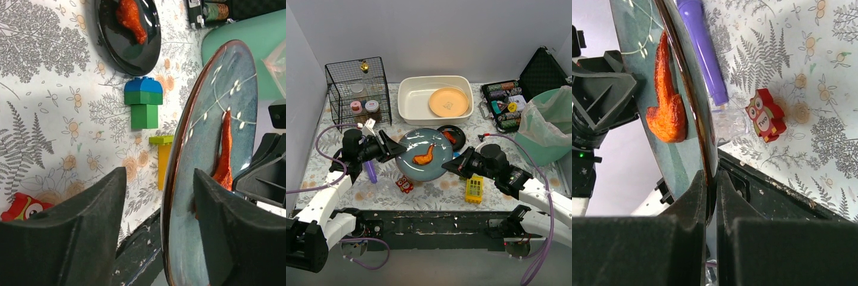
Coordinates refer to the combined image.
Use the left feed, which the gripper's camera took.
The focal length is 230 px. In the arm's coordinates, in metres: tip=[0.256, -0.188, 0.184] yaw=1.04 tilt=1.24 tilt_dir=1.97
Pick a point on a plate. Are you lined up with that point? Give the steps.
Plate: pixel (214, 119)
Where the gripper would land if it went straight down: (17, 160)
Gap right in the picture ≈ 0.069 m
Gap up in the picture ≈ 0.039 m
Picture right, in the arm's axes = (cos(yaw), sin(yaw)) = (cos(1.04), sin(1.04)) = (0.506, 0.862)
Picture up, in the arm's axes = (-sin(yaw), cos(yaw)) = (-0.862, 0.506)
Move = gap right · picture right + gap up · picture up = 0.069 · (0.506, 0.862) + 0.039 · (-0.862, 0.506) = (0.001, 0.079) m
New position = tip + move = (0.256, -0.188) + (0.001, 0.079) = (0.257, -0.109) m
Distance to move = √(0.001² + 0.079²) = 0.079 m
Lined up (within 0.02 m)? 0.079 ≥ 0.02, so no
